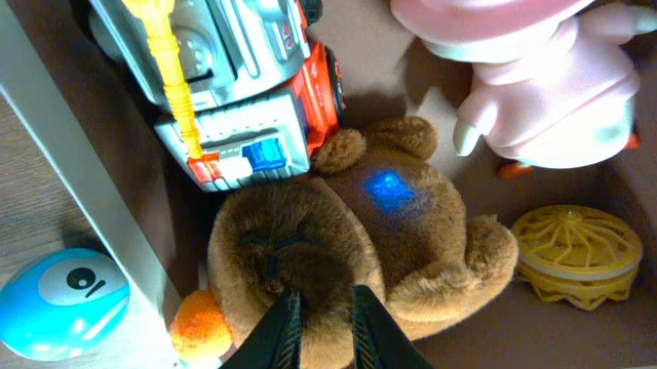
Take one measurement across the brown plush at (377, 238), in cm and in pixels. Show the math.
True size ≈ 8.7 cm
Edge pixels: (230, 326), (457, 192)
Apparent size = √((457 − 230)² + (326 − 192)²) = 264 px
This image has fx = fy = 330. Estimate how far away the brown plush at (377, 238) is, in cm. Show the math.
Depth = focal length × true size / apparent size = 330 × 8.7 / 264 = 10.9 cm
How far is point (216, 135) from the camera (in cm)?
9.6
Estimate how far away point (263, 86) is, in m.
0.089
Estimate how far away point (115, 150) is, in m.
0.095
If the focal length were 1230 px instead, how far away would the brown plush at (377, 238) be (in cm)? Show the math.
Depth = focal length × true size / apparent size = 1230 × 8.7 / 264 = 40.5 cm
